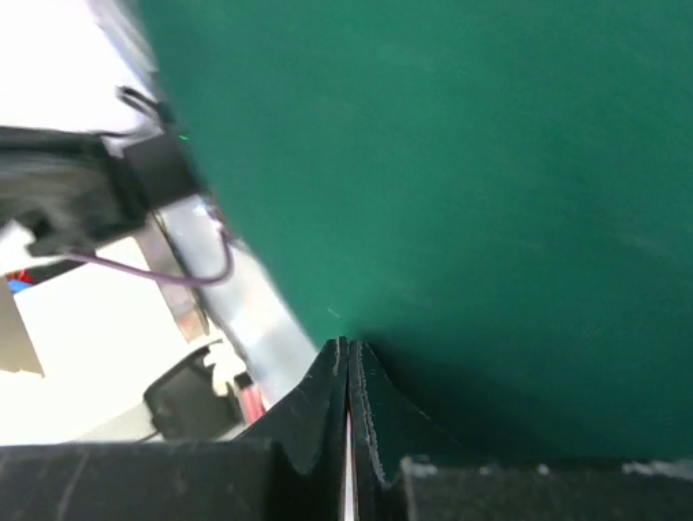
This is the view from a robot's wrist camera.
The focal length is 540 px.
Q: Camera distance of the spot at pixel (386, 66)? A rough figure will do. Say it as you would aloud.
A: twelve centimetres
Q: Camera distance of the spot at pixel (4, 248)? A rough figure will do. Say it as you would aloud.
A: forty-one centimetres
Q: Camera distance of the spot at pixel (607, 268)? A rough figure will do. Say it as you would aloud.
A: nine centimetres
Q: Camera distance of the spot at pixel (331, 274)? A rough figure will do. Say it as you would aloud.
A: sixteen centimetres
